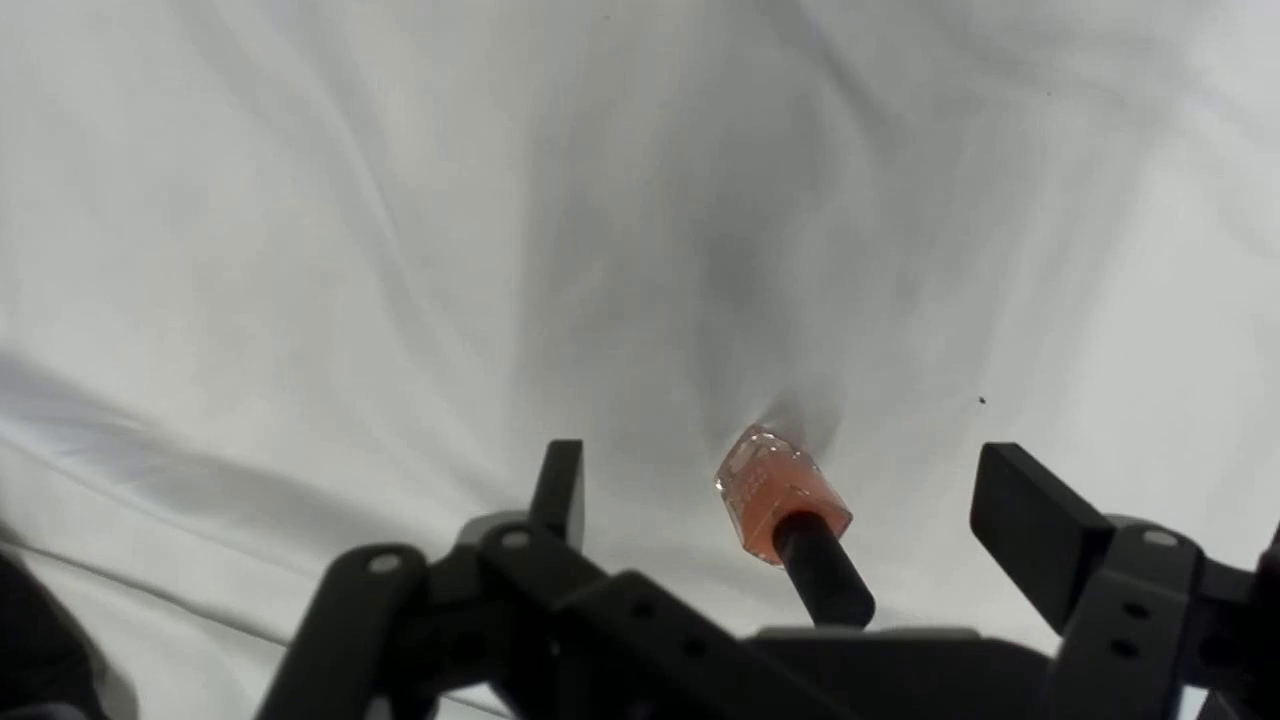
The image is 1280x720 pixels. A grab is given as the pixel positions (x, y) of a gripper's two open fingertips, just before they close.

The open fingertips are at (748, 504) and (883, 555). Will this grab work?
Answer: Yes

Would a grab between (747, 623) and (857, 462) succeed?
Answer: Yes

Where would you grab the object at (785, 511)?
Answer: [[750, 580], [867, 519]]

